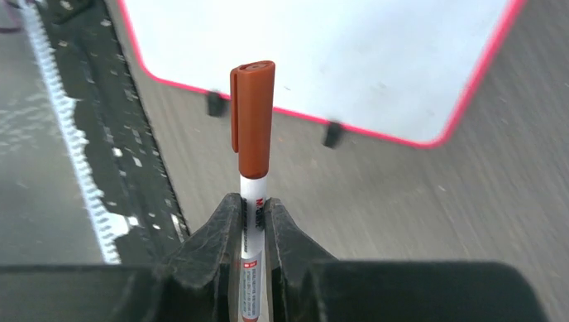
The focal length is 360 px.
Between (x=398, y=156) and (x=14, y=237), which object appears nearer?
(x=398, y=156)

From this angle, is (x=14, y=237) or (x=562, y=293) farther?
(x=14, y=237)

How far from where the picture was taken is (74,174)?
1.567 feet

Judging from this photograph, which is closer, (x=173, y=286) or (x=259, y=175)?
(x=173, y=286)

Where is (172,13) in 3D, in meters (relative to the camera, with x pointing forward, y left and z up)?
(0.349, 0.112, 0.147)

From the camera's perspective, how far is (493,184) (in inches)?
14.85

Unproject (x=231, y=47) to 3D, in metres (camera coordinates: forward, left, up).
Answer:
(0.357, 0.054, 0.114)

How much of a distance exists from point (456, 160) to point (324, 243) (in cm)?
16.6

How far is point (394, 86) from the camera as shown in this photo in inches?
12.93

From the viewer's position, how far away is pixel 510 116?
0.38m

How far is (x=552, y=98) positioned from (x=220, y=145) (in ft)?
1.16

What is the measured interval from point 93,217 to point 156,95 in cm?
18.8

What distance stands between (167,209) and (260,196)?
35.0 centimetres

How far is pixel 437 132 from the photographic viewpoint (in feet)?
1.14

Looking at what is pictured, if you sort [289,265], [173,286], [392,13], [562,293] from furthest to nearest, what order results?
1. [562,293]
2. [392,13]
3. [289,265]
4. [173,286]

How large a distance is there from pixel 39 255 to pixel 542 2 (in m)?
0.69

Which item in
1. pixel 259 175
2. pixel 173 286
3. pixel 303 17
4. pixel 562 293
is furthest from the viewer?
pixel 562 293

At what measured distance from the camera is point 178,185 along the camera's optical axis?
448 mm

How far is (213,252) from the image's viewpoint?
0.09 metres

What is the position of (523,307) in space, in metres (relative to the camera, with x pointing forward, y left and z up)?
(0.033, -0.021, -0.013)

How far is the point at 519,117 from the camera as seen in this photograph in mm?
373

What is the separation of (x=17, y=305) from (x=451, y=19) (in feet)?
1.00

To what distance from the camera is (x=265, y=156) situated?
0.410ft
